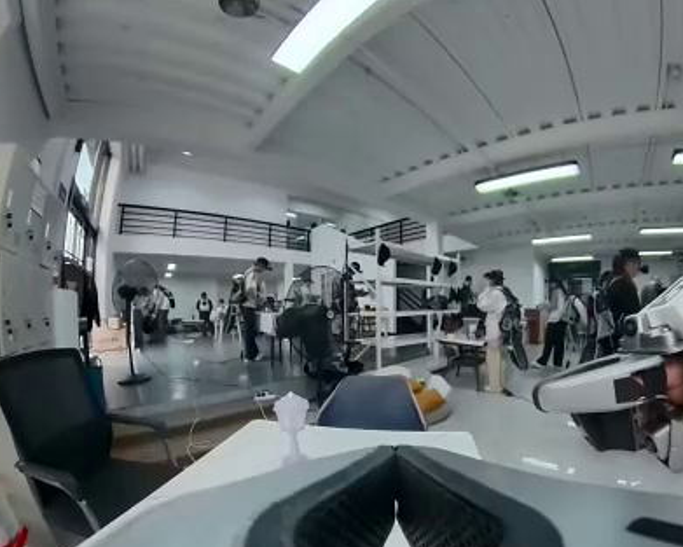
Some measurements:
Input: The surface at (524, 420) — depth in m?
Output: I'd say 1.84 m.
Input: What is the range offset of the surface at (229, 154) behind the surface at (496, 112) in m?
Output: Close to 0.55 m.
Input: The surface at (393, 72) vs the surface at (327, 332): is the first one nearer the camera?
Output: Yes
Input: Is the surface at (411, 200) in front of the surface at (173, 443), as seen from the camera?
Output: No
Input: In the actual world, the surface at (173, 443) is how far from the surface at (327, 332) in m?
Output: Estimated: 1.67 m.
